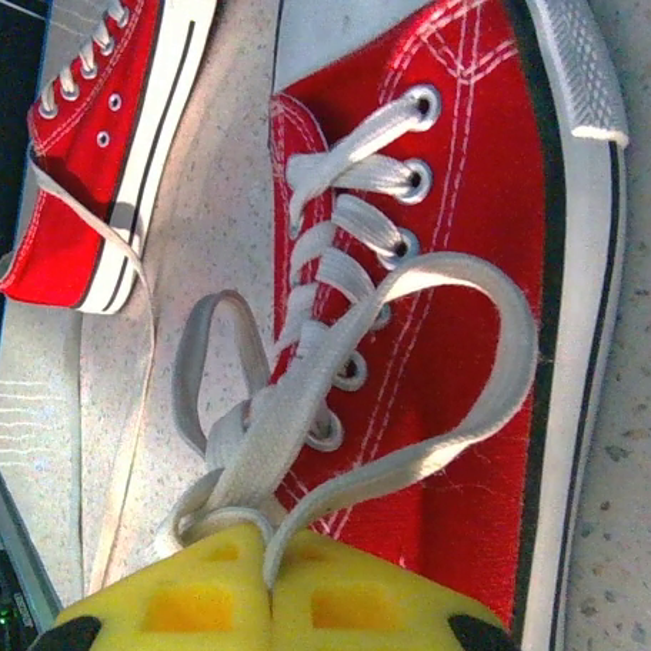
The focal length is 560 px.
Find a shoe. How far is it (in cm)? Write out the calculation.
Pixel: (102, 122)
Opposite edges: (29, 124), (163, 164)
Span in the image = √((163 - 29)² + (164 - 124)²) = 140 px
True span ≈ 7.2 cm
Depth = focal length × true span / span in the image = 560 × 7.2 / 140 = 28.8 cm
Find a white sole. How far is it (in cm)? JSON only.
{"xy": [179, 43], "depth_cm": 27.4}
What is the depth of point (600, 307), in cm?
11.2
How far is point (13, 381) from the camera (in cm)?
56.0
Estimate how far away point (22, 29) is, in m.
0.626
